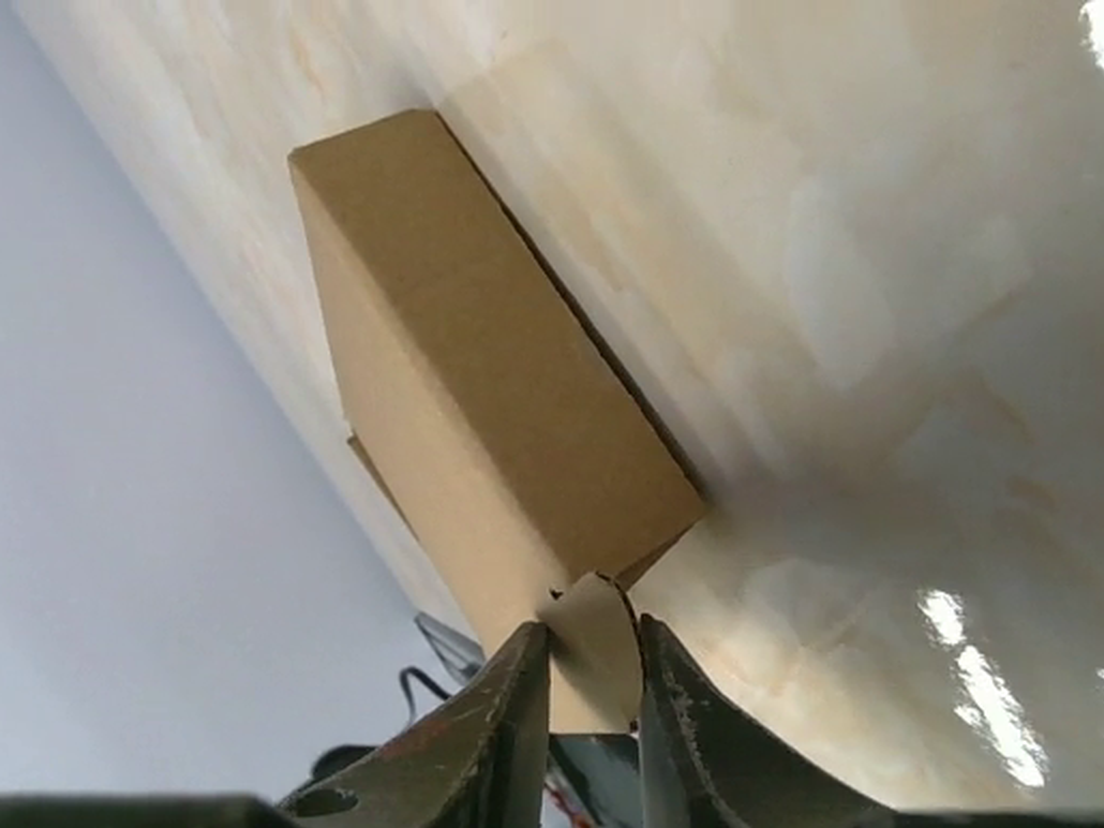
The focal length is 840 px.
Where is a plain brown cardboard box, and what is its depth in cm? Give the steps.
Position in the image: (532, 477)
Edges: (315, 144), (591, 571)
Apparent span = √((591 − 315)² + (571 − 144)²) = 508 px
True span ≈ 8.1 cm
Depth = focal length × true span / apparent span = 840 × 8.1 / 508 = 13.4 cm
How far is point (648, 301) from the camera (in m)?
0.118
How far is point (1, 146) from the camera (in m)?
0.678
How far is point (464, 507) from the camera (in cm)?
15.5
